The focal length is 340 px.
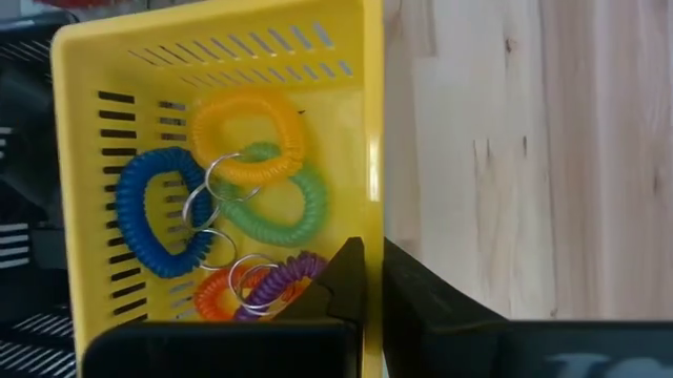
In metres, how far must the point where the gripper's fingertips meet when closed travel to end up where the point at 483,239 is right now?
0.20

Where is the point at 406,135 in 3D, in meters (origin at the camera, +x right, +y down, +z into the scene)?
(0.057, -0.047, 0.285)

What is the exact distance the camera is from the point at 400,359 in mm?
73

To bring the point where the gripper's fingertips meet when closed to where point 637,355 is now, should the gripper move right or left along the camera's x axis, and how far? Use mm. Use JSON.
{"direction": "right", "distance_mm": 22}

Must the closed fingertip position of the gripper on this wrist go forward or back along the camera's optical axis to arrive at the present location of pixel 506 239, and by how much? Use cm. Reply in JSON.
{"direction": "forward", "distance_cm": 15.9}

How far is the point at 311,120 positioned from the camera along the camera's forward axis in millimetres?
165

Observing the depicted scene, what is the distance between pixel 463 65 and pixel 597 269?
0.612 ft

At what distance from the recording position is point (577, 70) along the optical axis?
252 mm

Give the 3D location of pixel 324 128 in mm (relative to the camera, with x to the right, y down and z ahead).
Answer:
(-7, -31, 164)

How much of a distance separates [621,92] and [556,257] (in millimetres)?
130

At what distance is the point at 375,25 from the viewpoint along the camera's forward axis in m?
0.09

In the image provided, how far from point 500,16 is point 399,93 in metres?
0.10

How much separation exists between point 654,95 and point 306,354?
0.32 metres

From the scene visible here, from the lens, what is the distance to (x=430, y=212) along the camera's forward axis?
0.28m

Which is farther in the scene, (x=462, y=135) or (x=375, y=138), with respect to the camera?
(x=462, y=135)

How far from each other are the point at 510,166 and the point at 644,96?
3.95 inches

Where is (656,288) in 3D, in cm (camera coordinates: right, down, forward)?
(23.0, 7.0, 24.4)

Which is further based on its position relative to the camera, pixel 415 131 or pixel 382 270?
pixel 415 131

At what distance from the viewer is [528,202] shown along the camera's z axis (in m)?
0.26

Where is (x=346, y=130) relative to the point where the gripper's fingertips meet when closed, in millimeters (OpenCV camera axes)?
(-6, -48, 53)

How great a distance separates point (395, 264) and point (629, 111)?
265mm

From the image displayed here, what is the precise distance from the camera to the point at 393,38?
0.28 meters

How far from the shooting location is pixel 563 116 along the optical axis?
255mm

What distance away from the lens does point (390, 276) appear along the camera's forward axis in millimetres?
78

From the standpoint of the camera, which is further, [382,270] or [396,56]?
[396,56]
